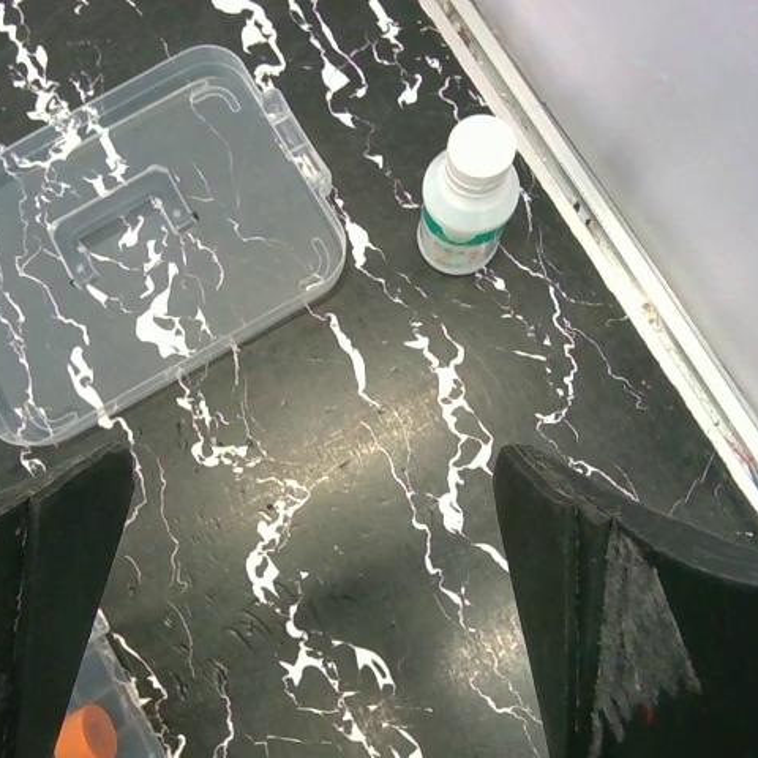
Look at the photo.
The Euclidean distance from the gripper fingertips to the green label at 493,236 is 0.203 metres.
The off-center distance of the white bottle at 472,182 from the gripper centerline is 0.065 metres right.
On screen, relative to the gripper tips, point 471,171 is higher.
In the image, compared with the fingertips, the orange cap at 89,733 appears lower.
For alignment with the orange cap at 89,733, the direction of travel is left.
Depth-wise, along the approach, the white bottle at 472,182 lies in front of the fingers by 0.153 metres.
